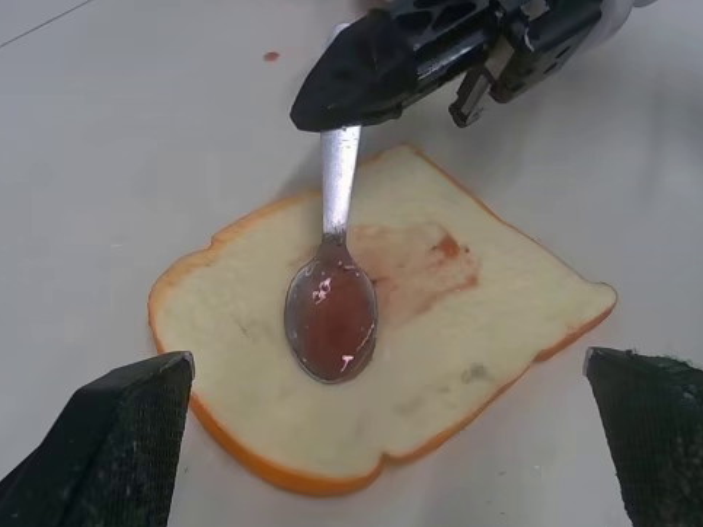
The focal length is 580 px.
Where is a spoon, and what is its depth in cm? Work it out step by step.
Position in the image: (332, 293)
Edges: (331, 131), (331, 383)
Size in pixels = 383 - 131 = 252 px
Actual size ~ 8.3 cm
Depth = focal length * actual size / size in pixels = 580 * 8.3 / 252 = 19.1 cm
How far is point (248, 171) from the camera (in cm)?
24.9
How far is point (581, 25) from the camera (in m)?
0.18
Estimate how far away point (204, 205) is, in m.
0.23
